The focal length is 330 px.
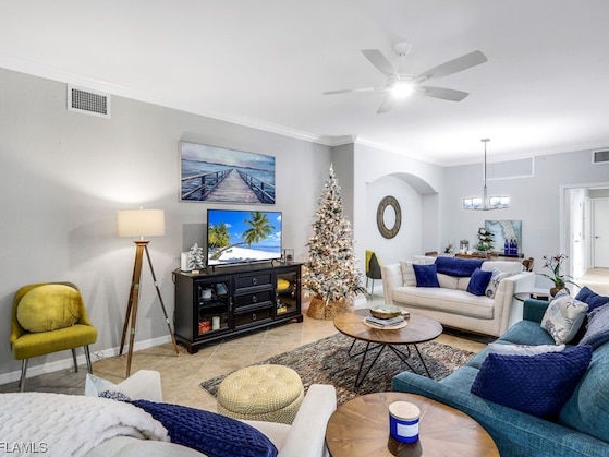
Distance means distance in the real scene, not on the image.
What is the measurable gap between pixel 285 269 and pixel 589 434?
11.7 feet

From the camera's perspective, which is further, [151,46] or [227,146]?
[227,146]

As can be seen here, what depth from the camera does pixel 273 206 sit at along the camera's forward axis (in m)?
4.99

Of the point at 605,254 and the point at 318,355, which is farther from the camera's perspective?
the point at 605,254

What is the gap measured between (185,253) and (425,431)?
3286 millimetres

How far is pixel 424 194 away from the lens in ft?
26.1

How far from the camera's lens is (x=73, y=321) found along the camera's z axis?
309 cm

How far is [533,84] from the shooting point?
3338mm

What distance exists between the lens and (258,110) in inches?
169

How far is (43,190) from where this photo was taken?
3.21 meters

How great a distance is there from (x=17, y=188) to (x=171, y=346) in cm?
214

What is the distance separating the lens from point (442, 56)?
111 inches

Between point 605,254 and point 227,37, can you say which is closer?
point 227,37

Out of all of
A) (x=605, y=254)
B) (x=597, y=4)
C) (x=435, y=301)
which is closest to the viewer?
(x=597, y=4)

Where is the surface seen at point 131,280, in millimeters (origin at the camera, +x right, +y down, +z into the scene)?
(-1875, 568, 3735)

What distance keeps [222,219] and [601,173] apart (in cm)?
654

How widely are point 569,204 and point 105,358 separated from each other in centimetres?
776

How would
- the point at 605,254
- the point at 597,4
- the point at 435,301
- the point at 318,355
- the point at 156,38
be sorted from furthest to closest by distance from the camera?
the point at 605,254
the point at 435,301
the point at 318,355
the point at 156,38
the point at 597,4

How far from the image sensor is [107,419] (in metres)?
0.78

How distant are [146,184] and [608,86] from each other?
5.07 meters

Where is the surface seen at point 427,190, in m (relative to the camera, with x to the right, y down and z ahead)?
(2.87, -0.89, 7.64)

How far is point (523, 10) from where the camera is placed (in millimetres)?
2196

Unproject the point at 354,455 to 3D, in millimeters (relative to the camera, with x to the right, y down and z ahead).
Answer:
(185, 826, 1214)
